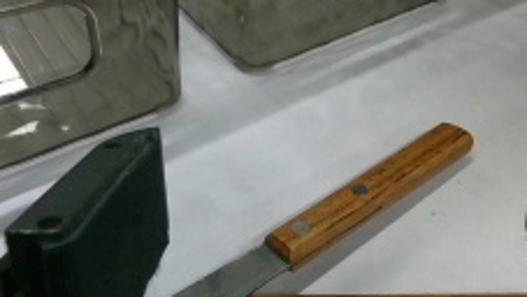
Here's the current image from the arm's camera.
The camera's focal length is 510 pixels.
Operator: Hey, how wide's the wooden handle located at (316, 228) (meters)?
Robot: 0.013 m
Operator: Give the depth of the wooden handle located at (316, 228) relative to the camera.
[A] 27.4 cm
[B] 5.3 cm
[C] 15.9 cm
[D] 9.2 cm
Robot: [C] 15.9 cm
